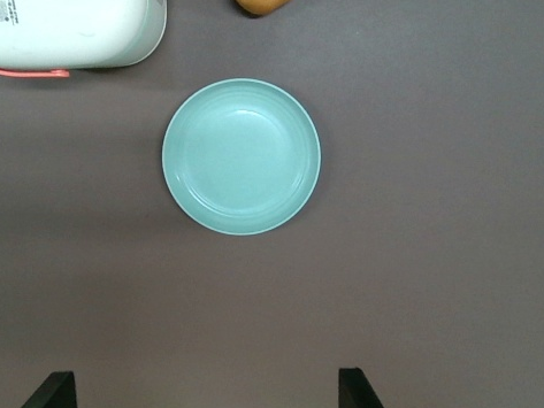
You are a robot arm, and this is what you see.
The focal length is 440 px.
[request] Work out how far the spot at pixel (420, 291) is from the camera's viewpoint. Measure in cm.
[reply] about 64.9 cm
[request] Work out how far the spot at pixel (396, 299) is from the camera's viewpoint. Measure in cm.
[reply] about 65.0 cm
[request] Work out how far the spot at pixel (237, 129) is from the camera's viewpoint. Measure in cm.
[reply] about 56.2 cm
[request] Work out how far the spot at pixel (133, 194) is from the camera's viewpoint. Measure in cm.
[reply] about 58.4 cm
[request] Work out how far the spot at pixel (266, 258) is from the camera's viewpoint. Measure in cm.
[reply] about 62.0 cm
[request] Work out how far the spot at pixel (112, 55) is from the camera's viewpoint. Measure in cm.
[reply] about 39.0 cm
